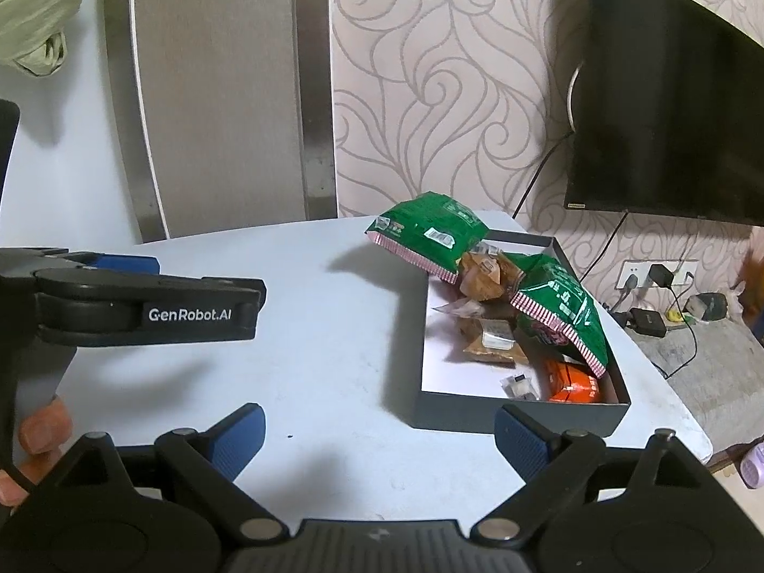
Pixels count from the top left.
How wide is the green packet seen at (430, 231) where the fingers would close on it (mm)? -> 90 mm
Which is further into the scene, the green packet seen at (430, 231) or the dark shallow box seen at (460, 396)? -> The green packet is farther.
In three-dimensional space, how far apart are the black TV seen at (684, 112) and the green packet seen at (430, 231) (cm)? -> About 72.8 cm.
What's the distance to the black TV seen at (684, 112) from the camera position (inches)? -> About 23.4 in.
